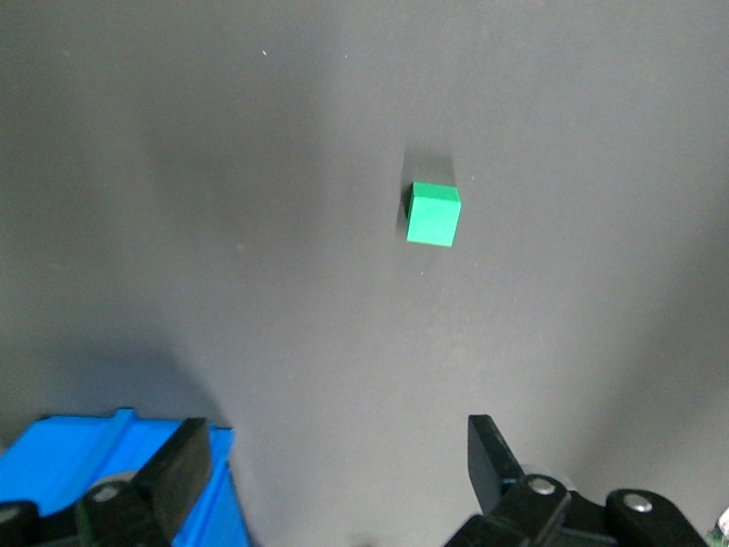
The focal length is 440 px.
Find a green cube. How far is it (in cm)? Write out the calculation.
Position in the image: (434, 204)
Opposite edges: (430, 243), (438, 185)
Apparent size = sqrt((438 - 430)**2 + (243 - 185)**2) = 59 px
Physical size ~ 4.5 cm
Depth = focal length * physical size / apparent size = 440 * 4.5 / 59 = 33.6 cm
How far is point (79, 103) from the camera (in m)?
0.328
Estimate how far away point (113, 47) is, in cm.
30.7
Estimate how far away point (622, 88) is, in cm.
30.0
